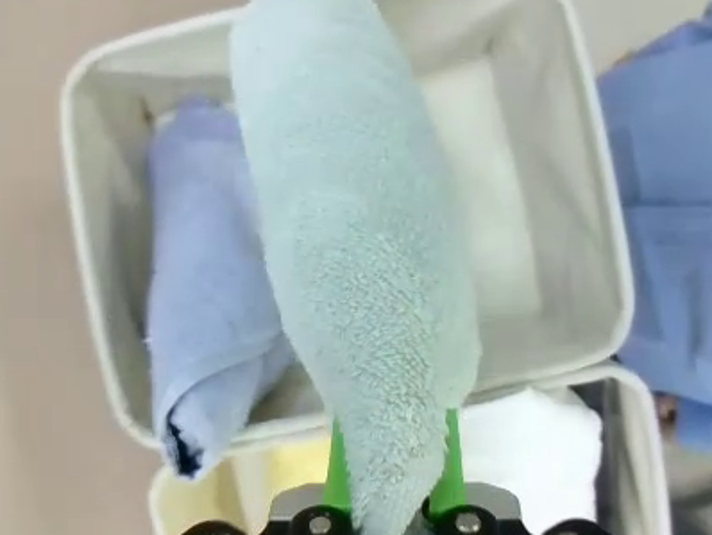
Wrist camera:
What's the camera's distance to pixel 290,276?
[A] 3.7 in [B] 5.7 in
[B]
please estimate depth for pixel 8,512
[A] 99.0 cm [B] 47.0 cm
[B]
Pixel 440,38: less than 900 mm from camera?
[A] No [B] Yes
[B]
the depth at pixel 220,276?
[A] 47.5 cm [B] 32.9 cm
[B]
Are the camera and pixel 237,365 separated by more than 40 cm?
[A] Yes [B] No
[B]
